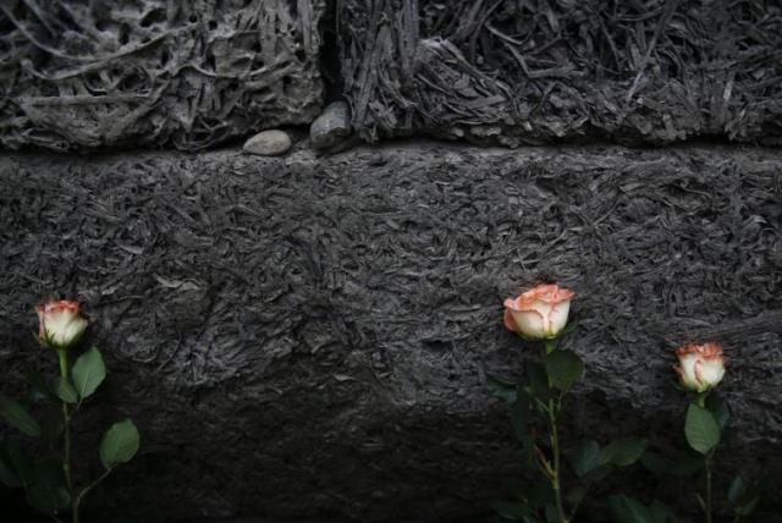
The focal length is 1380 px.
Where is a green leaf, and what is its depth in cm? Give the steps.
Pixel: (88, 373)
Edge pixels: (82, 397), (95, 347)
Size in pixels = √((95 − 82)² + (397 − 347)²) = 52 px
Real size ≈ 4.6 cm
Distance = focal length × real size / size in pixels = 1380 × 4.6 / 52 = 122.1 cm
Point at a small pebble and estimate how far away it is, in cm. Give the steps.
Pixel: (268, 143)
Edge pixels: (243, 147), (291, 141)
Size in pixels = √((291 − 243)² + (147 − 141)²) = 48 px
Real size ≈ 4.2 cm
Distance = focal length × real size / size in pixels = 1380 × 4.2 / 48 = 120.8 cm
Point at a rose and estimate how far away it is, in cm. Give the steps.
Pixel: (539, 312)
Edge pixels: (505, 324), (574, 295)
Size in pixels = √((574 − 505)² + (324 − 295)²) = 75 px
Real size ≈ 6.4 cm
Distance = focal length × real size / size in pixels = 1380 × 6.4 / 75 = 117.8 cm
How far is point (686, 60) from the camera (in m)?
1.174
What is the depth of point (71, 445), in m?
1.289
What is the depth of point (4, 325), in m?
1.249
